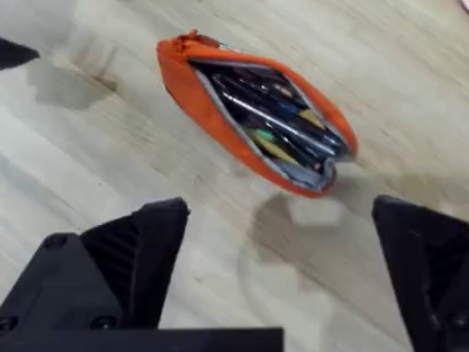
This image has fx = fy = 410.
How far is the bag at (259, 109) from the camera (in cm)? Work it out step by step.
Real span ≈ 20.7 cm
Edge pixels: (168, 39), (334, 168)
Span in pixels = √((334 − 168)² + (168 − 39)²) = 210 px
Distance = focal length × real span / span in pixels = 410 × 20.7 / 210 = 40.4 cm
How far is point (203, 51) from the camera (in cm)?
37.8
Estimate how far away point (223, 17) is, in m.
0.476
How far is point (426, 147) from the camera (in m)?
0.456
